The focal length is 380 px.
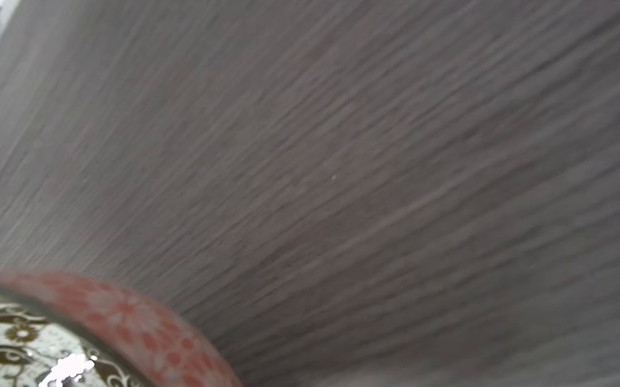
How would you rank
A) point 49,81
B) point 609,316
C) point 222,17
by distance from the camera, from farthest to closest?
point 49,81 → point 222,17 → point 609,316

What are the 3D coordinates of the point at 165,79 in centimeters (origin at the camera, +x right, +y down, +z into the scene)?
(-5.1, -3.6, 13.5)

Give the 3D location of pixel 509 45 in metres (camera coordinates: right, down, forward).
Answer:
(0.043, -0.029, 0.091)

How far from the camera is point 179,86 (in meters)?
0.13

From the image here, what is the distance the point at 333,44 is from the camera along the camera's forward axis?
108mm

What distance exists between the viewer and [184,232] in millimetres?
135

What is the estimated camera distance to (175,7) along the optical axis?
13.2cm

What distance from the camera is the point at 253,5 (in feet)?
0.39

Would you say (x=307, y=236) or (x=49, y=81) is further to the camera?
(x=49, y=81)

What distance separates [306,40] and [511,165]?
0.06 m

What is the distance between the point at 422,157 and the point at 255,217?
5.3 cm

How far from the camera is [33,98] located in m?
0.17

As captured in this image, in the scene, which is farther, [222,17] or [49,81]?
[49,81]

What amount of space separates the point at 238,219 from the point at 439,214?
0.203ft

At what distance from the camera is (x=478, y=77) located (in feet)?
0.30

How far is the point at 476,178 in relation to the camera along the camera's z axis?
0.09 meters

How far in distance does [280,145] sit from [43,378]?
0.329ft

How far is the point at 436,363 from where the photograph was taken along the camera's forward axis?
0.10m

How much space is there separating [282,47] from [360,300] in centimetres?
7.1

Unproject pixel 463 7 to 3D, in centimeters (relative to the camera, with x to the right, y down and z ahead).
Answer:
(3.4, -3.8, 9.4)

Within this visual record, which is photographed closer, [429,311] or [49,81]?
[429,311]

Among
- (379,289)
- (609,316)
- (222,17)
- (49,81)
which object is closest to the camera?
(609,316)

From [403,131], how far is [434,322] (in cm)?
4.6
